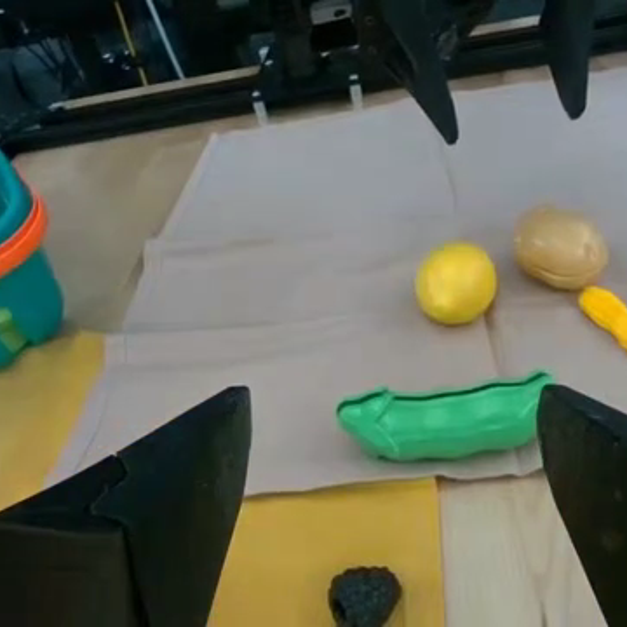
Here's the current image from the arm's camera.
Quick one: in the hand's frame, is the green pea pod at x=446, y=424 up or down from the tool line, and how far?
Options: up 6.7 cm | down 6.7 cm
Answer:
down 6.7 cm
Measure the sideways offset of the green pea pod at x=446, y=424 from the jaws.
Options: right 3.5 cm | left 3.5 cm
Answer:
right 3.5 cm
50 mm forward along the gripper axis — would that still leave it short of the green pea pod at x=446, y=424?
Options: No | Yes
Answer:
Yes
